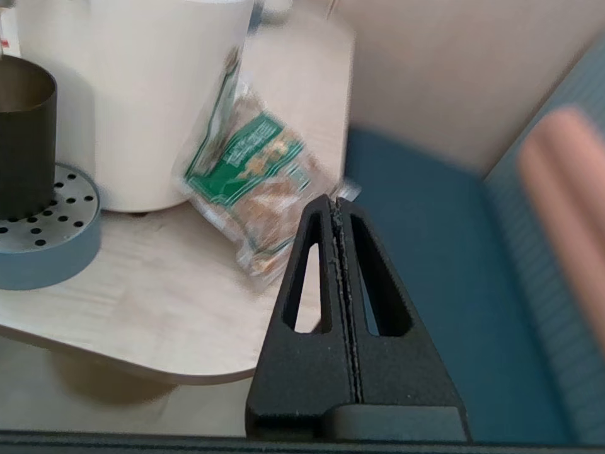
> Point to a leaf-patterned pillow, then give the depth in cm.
I can't spot any leaf-patterned pillow.
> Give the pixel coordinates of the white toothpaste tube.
I don't see any white toothpaste tube in this image.
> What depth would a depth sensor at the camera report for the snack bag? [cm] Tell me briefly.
I'd say 43.3 centimetres.
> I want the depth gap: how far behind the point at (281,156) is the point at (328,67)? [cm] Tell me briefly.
By about 42.8 centimetres.
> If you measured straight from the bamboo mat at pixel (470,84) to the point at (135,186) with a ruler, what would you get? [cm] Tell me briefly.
I can't answer that: there isn't a bamboo mat in the photo.
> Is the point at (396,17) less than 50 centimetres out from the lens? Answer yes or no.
no
